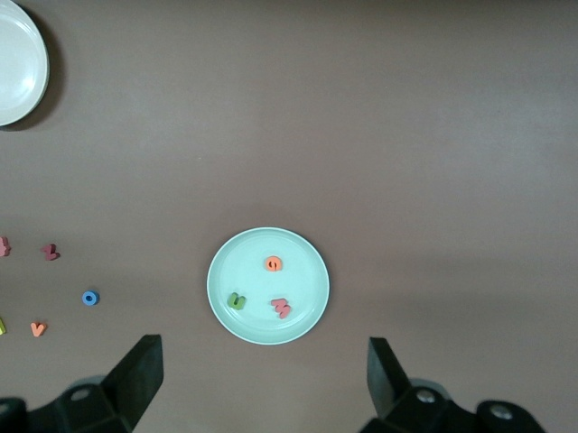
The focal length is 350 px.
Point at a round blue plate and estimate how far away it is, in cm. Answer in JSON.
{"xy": [237, 271], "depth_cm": 58.3}
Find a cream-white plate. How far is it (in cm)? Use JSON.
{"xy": [23, 49], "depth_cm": 54.7}
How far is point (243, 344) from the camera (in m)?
0.607
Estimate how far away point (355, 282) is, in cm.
58.4
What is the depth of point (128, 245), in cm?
59.1
